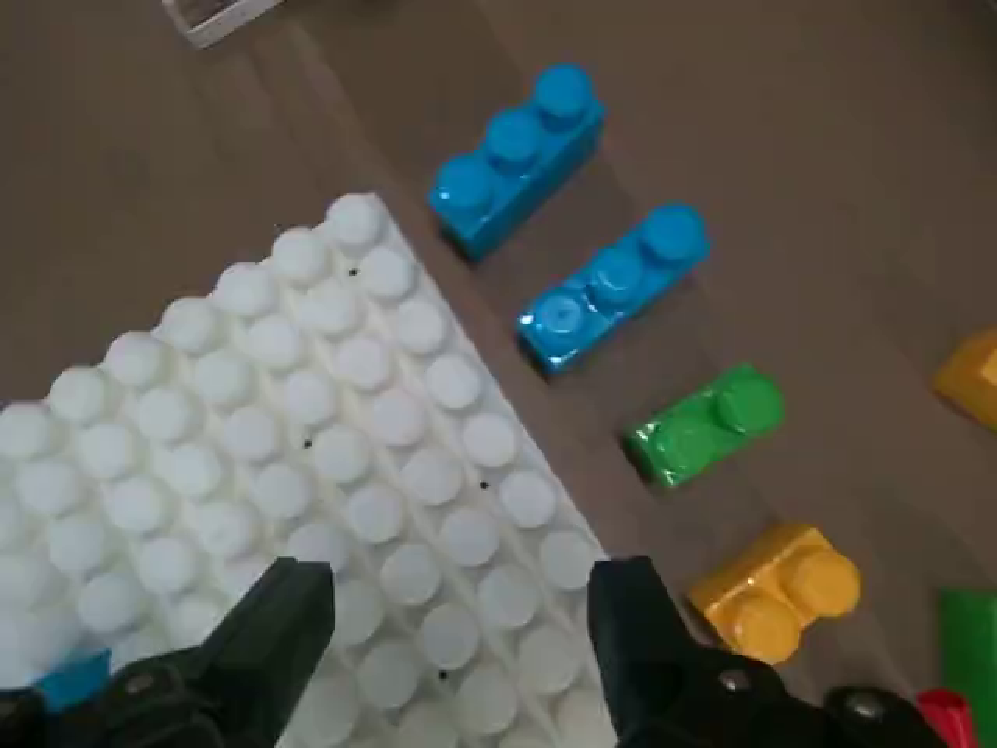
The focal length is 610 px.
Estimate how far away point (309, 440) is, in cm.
29.5
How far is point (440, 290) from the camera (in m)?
0.324
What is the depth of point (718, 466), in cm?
30.4
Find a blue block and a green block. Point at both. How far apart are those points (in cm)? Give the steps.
Blue block: pixel (489, 187), depth ≈ 27.6 cm
Green block: pixel (736, 409), depth ≈ 25.4 cm
Offset across the image ≈ 14.5 cm
Depth offset = 27.6 - 25.4 = 2.2 cm
Distance = √(offset across the image² + depth offset²) = √(14.5² + 2.2²) = 14.7 cm
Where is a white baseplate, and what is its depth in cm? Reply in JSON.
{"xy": [309, 412], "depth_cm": 28.2}
